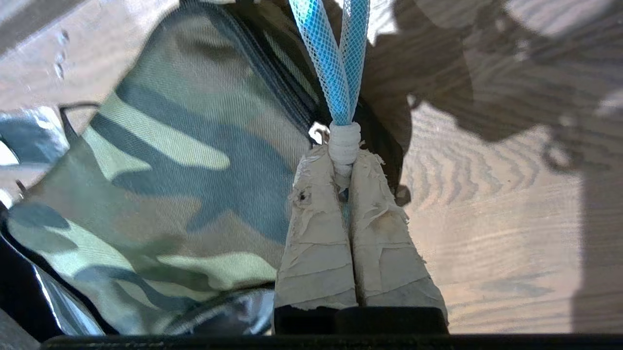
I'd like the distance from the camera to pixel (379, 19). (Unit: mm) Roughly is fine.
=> 295 mm
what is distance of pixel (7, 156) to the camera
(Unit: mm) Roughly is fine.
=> 481 mm
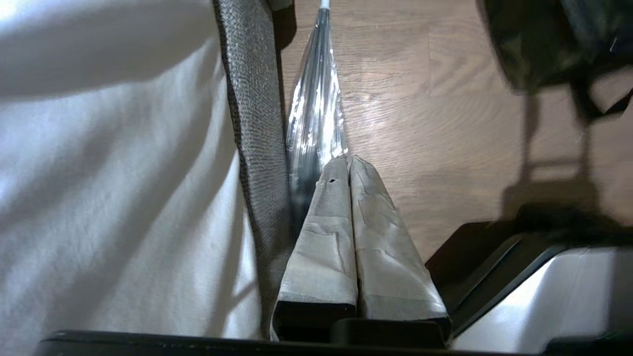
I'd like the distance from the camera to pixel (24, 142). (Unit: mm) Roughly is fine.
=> 109 mm
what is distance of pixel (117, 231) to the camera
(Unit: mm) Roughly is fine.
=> 143 mm
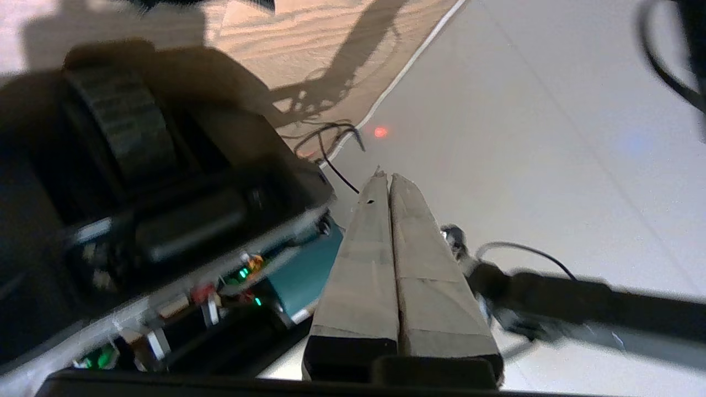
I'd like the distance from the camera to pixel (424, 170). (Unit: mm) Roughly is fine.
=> 913 mm
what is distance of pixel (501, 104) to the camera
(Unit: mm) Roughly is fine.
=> 747 mm
